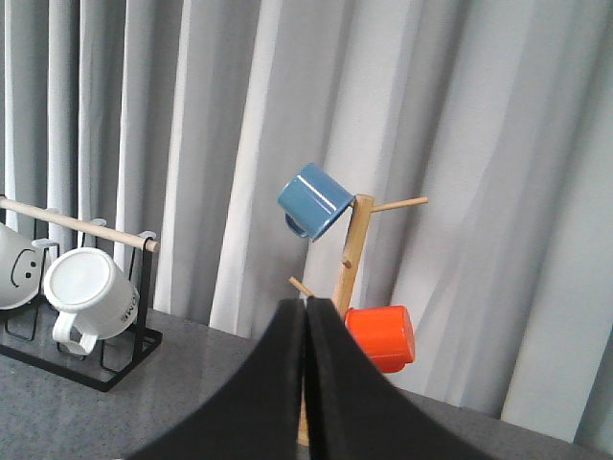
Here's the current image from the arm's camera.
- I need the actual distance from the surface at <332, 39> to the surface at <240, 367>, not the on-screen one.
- 61.7 cm
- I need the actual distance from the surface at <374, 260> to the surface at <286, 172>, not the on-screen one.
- 17.9 cm
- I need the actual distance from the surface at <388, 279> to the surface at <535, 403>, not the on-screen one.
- 25.4 cm
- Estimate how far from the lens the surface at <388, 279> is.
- 69.2 cm
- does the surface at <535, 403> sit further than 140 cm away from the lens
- nope
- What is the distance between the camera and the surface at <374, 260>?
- 67.2 cm
